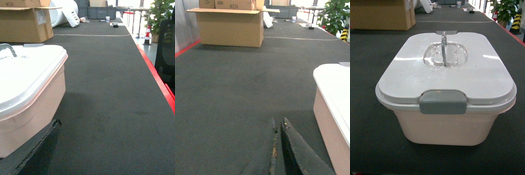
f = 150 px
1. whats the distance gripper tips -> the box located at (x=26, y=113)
~21.0 cm.
